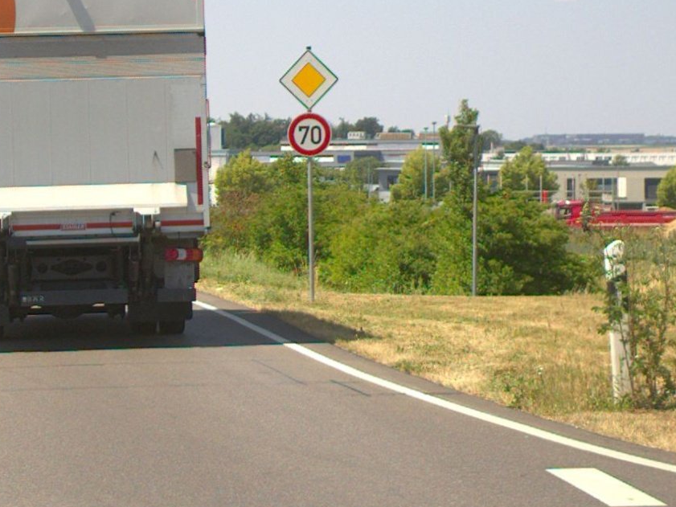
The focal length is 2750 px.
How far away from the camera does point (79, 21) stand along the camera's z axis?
2444 cm

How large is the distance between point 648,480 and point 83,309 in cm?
1490

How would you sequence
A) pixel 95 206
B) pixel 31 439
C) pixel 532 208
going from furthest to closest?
pixel 532 208
pixel 95 206
pixel 31 439

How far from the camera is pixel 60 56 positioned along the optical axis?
24.4m

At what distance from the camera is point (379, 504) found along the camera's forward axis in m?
12.2

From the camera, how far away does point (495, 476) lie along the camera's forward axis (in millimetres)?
13184

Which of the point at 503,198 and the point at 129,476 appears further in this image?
the point at 503,198

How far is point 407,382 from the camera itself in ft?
64.5

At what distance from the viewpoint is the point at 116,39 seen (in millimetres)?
24500

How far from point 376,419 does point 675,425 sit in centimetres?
184

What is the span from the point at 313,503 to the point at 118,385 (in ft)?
25.1

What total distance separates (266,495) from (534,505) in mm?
1266

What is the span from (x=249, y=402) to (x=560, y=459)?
13.5ft

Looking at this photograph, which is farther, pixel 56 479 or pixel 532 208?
pixel 532 208

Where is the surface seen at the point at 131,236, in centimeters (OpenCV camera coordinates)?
(-184, -15, 2451)

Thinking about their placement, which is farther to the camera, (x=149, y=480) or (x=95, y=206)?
(x=95, y=206)

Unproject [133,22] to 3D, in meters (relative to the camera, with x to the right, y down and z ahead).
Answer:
(-1.83, -2.06, 24.53)

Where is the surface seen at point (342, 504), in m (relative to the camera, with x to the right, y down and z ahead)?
(0.02, 1.10, 12.21)

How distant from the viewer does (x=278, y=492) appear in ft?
41.3

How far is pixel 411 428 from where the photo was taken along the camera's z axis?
1559cm

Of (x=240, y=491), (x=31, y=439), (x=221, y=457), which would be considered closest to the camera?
(x=240, y=491)

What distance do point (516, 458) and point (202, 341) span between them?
37.8 feet

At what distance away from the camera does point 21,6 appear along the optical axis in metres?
24.4
